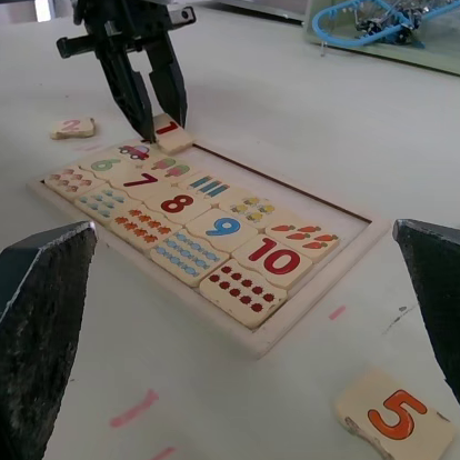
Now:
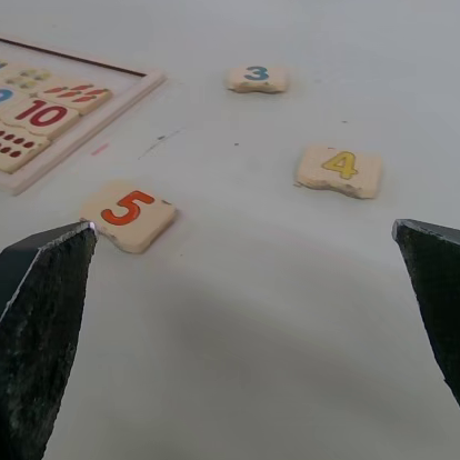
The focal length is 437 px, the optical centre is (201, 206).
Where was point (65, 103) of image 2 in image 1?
[295, 248]
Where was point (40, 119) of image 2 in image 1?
[274, 264]
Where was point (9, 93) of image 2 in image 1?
[237, 225]
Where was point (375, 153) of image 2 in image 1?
out of view
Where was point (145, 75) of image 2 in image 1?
[370, 221]
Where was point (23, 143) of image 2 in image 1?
[263, 295]
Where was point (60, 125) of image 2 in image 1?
[296, 276]
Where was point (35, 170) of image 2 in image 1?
[277, 331]
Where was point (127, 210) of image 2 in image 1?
[397, 418]
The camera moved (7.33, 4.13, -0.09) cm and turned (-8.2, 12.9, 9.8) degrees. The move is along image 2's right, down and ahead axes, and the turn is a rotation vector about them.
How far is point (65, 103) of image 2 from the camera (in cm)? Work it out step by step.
Same point in image 1: (295, 248)
Lens distortion: small
Corrected for the turn = (295, 248) rotated by (8.2, -12.9, -9.8) degrees = (196, 177)
Parallax in x = 196 − 65 = 131 px
Pixels from centre = 196 − 201 = -5 px
Depth = (focal length × move right − pixels from centre × move ahead) ÷ parallax = (437 × 7.33 − (-5) × (-0.09)) ÷ 131 = (3203.21 − 0.45) ÷ 131 = 3202.76 ÷ 131 = 24.4 cm
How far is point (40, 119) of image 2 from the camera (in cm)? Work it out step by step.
Same point in image 1: (274, 264)
Lens distortion: small
Corrected for the turn = (274, 264) rotated by (8.2, -12.9, -9.8) degrees = (178, 196)
Parallax in x = 178 − 40 = 138 px
Pixels from centre = 178 − 201 = -23 px
Depth = (focal length × move right − pixels from centre × move ahead) ÷ parallax = (437 × 7.33 − (-23) × (-0.09)) ÷ 138 = (3203.21 − 2.07) ÷ 138 = 3201.14 ÷ 138 = 23.2 cm
